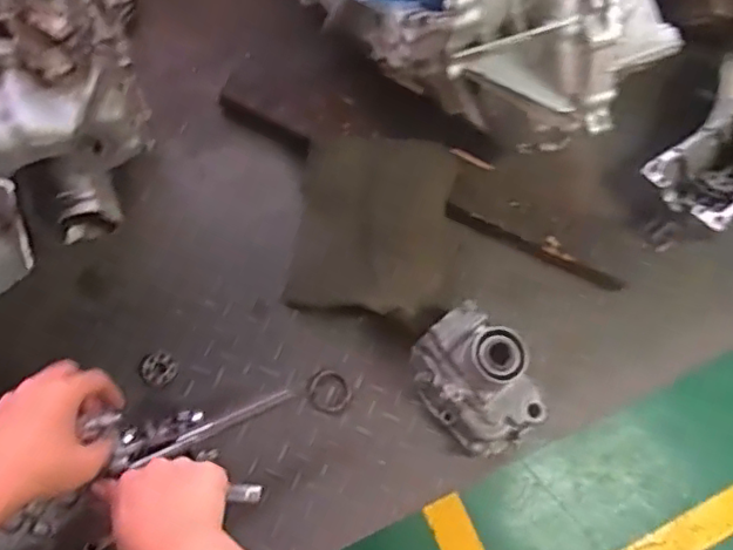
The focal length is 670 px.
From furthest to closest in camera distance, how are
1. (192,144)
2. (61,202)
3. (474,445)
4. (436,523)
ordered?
(436,523) > (192,144) > (474,445) > (61,202)

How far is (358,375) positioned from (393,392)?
0.162 feet

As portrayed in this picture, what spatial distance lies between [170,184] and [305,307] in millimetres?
243

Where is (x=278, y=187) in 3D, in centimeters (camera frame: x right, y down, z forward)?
(-11.8, -11.9, 89.9)

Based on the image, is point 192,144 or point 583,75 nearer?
point 583,75

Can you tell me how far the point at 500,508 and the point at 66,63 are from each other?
4.187 feet

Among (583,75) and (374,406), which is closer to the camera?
(583,75)

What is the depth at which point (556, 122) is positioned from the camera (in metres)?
0.787

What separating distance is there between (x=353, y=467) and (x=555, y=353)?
0.302m

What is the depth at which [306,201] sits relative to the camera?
0.901 m

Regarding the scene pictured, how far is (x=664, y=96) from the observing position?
1.010 m

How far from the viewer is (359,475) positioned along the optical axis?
0.831 m

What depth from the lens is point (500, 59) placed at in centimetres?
73.4

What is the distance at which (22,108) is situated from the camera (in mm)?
611

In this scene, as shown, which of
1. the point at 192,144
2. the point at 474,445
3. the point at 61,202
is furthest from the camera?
the point at 192,144

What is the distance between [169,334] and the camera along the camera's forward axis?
2.734 ft

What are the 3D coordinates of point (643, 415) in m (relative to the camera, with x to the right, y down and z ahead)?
(0.656, 0.332, 1.596)

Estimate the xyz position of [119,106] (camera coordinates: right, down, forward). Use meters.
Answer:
(-0.270, -0.185, 0.726)

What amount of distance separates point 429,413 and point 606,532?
862mm

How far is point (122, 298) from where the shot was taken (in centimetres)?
82.5

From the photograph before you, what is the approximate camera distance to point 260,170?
90.3 cm

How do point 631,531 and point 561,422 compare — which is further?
point 631,531

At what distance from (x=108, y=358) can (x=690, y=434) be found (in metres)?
1.334
